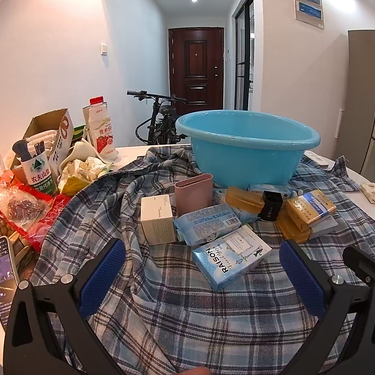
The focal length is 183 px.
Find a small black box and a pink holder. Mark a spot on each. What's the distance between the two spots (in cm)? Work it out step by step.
Small black box: pixel (270, 205), depth ~ 26.5 cm
Pink holder: pixel (194, 193), depth ~ 26.8 cm
Gap across the image ~ 11.8 cm
Depth gap = 26.8 - 26.5 = 0.3 cm
Total distance = sqrt(gap across the image**2 + depth gap**2) = sqrt(11.8**2 + 0.3**2) = 11.8 cm
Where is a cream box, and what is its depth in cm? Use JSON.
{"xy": [157, 218], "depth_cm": 22.0}
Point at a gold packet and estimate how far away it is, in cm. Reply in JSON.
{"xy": [311, 210], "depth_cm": 23.7}
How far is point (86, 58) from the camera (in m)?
0.78
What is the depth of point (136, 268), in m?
0.17
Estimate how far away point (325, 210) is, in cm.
23.7
